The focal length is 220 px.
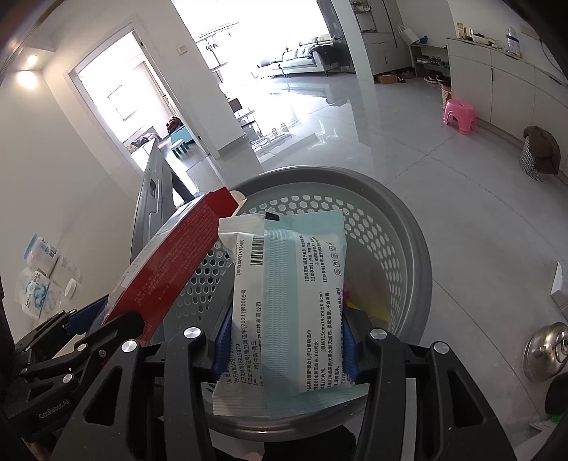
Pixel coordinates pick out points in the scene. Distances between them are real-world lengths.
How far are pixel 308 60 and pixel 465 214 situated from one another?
171.62 inches

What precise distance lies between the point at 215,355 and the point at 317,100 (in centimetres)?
317.0

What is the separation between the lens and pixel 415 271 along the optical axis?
4.85 inches

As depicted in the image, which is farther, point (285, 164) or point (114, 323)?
point (285, 164)

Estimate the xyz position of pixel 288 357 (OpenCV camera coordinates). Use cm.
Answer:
(0.1, 5.1, 8.6)

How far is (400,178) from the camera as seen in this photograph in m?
1.17

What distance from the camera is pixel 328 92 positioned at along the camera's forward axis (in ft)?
8.61

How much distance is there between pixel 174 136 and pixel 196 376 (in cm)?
388.6

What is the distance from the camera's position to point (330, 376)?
8.4 centimetres

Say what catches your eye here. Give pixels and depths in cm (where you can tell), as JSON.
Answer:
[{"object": "toothpaste box", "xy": [170, 262], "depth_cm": 14.0}, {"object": "basket", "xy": [398, 241], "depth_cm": 16.2}, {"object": "steel pot lid", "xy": [549, 351]}]

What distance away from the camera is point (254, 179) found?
0.26m

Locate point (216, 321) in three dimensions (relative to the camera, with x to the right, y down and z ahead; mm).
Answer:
(-31, 36, 89)

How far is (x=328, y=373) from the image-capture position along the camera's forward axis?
0.275ft

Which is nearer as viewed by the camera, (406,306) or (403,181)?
(406,306)

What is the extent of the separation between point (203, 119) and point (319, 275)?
240.8 cm

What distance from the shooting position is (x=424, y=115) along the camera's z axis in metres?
1.54

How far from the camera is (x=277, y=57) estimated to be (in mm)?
4345

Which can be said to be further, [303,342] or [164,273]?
[164,273]
